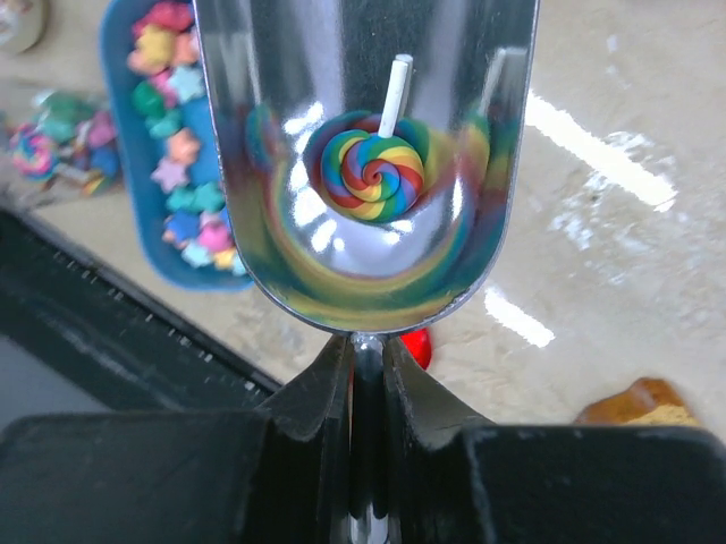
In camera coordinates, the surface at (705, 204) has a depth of 0.27 metres.
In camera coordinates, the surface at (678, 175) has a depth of 0.27 metres.
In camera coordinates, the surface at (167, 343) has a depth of 0.38 metres.
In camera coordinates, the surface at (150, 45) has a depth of 0.28 metres.
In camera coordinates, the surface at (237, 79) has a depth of 0.09 metres.
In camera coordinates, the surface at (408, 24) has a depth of 0.08 metres.
